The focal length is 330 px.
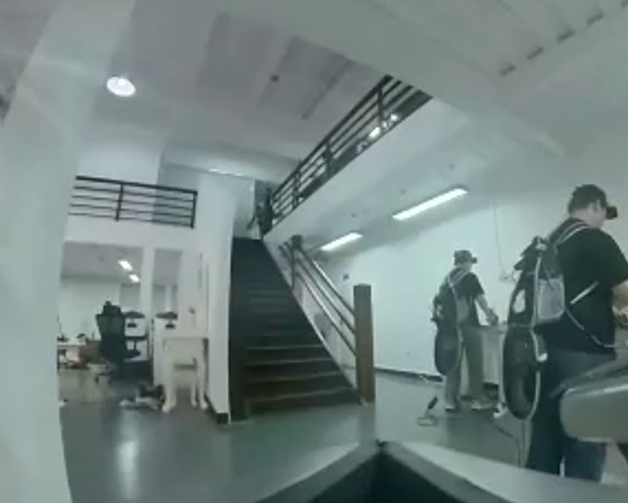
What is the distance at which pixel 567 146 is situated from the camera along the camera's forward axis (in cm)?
256.3

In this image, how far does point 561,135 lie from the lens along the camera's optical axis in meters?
2.476

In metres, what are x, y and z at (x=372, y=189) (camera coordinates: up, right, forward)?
(0.752, 0.688, 3.928)

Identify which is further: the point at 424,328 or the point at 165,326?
the point at 165,326

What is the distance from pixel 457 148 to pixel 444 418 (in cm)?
267.3

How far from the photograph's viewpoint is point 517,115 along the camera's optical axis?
7.216 feet

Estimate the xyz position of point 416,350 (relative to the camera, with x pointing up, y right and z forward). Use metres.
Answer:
(-1.442, 1.446, 4.486)

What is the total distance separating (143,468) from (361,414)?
1893 millimetres

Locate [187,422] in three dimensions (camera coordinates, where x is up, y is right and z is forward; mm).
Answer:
(-1476, -1154, 2708)

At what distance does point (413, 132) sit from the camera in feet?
9.684

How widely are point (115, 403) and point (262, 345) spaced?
179.5 centimetres

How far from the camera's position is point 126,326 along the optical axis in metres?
5.347

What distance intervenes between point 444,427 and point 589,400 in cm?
268.5

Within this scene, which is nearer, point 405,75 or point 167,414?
point 405,75

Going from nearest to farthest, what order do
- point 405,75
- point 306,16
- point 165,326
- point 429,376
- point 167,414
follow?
point 306,16, point 405,75, point 167,414, point 429,376, point 165,326

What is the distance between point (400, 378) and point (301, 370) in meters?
1.727

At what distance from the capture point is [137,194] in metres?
6.573

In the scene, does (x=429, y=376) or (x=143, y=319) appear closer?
(x=429, y=376)

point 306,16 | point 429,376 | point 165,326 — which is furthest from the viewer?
point 165,326

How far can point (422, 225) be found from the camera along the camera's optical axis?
15.144ft

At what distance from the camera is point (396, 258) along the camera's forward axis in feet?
16.614

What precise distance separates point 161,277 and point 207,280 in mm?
3342

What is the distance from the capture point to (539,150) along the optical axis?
9.642 ft
